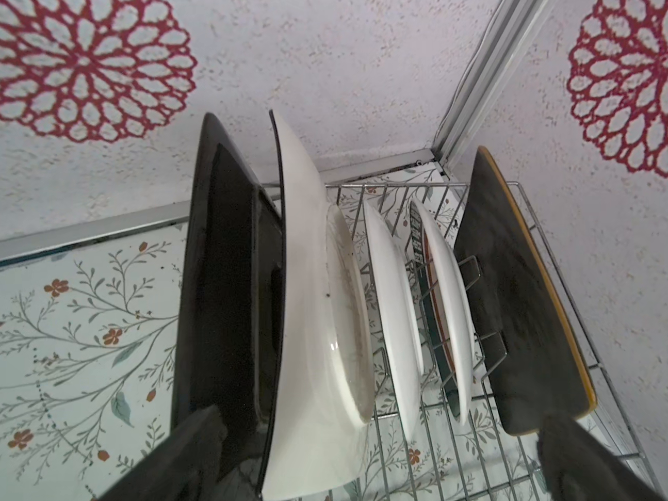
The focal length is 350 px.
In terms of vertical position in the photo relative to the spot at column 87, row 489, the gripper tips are further up.
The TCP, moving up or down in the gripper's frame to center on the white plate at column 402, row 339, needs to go 81 mm down.
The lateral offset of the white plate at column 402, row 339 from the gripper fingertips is 15 mm to the right.
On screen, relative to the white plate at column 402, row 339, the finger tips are lower.
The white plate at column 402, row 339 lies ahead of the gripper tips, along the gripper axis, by 121 mm.
